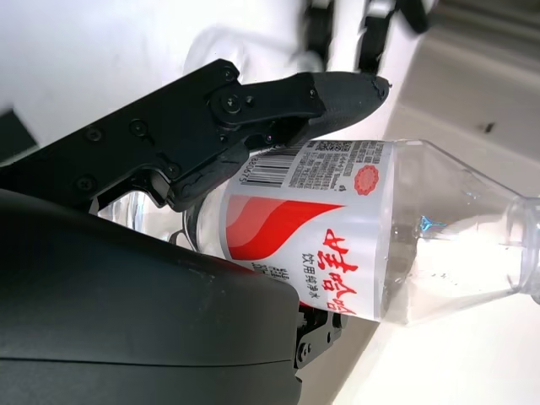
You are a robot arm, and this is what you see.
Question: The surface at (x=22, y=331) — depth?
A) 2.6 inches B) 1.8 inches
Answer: B

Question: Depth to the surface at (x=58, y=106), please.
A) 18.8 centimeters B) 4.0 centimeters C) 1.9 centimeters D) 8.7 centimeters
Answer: A

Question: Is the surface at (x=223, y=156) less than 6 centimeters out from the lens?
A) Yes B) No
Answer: B

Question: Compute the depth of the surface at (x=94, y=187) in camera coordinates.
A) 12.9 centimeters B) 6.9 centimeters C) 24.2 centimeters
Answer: B

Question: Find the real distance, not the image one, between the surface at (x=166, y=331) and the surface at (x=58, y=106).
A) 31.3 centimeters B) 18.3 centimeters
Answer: B

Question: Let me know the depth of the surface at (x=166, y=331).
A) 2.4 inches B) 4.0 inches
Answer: A

